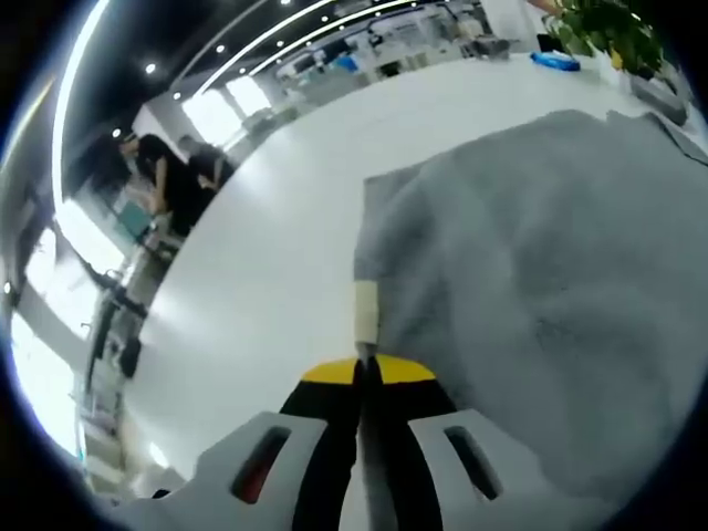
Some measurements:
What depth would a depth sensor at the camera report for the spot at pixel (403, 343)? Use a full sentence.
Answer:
The distance from the camera to the spot at pixel (403, 343) comes out to 13 centimetres.
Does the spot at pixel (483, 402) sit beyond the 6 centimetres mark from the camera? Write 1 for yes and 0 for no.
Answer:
1
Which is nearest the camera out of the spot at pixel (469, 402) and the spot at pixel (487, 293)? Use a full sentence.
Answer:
Comparing the spot at pixel (469, 402) and the spot at pixel (487, 293), the smaller distance from the camera belongs to the spot at pixel (469, 402).
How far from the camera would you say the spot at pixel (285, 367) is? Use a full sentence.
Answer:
The photo places the spot at pixel (285, 367) at a depth of 15 centimetres.
